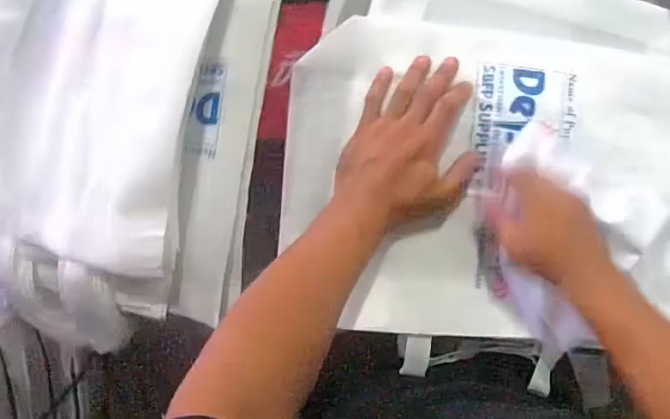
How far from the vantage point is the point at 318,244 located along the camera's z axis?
394 millimetres

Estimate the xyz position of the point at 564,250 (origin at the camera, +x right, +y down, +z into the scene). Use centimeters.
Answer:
(17.5, 3.1, 37.7)

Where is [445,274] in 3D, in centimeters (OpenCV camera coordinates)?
(10.4, 6.1, 48.7)

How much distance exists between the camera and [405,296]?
1.594ft

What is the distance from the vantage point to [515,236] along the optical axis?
406 mm

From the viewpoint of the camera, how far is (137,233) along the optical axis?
454 mm

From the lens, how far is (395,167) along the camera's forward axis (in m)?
0.46

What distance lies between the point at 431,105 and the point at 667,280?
0.29m

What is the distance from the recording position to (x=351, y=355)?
0.55m

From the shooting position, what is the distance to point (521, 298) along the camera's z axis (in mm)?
468

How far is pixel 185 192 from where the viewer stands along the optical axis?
1.689 feet

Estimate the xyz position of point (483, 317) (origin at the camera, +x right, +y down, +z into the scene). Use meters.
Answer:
(0.141, 0.104, 0.485)

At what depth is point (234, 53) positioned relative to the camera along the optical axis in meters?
0.49
